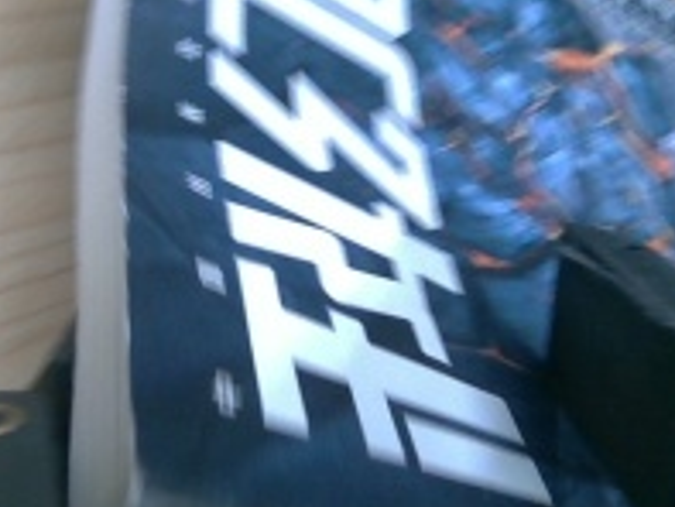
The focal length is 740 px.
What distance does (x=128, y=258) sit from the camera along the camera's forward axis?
2.72 inches

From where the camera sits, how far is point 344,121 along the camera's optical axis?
3.89 inches

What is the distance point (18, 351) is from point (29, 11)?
0.246ft

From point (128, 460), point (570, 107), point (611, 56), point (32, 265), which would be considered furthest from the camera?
point (611, 56)

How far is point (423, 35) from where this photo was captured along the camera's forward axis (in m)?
0.132

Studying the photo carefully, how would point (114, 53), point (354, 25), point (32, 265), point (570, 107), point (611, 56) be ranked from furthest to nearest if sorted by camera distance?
point (611, 56), point (570, 107), point (32, 265), point (354, 25), point (114, 53)

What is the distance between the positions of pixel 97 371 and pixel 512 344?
0.056 metres

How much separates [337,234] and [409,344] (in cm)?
1.5

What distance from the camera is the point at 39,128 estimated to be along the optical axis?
147 millimetres

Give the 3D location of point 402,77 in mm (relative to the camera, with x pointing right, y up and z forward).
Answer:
(10, 28, 118)

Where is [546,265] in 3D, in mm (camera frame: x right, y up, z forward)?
(33, -2, 119)

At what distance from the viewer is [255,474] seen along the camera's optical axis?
0.214 ft

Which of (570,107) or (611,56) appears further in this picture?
(611,56)

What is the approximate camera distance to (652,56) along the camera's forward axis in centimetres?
20.7

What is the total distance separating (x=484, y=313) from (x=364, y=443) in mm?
31

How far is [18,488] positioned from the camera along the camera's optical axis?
5.8cm

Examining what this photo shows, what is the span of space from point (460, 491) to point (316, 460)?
19mm

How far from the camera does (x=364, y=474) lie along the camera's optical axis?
73mm

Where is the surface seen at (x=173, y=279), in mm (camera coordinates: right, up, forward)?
(-16, -2, 71)

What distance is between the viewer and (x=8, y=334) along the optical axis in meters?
0.129

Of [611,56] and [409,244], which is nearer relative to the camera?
[409,244]

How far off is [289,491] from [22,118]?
0.110 meters
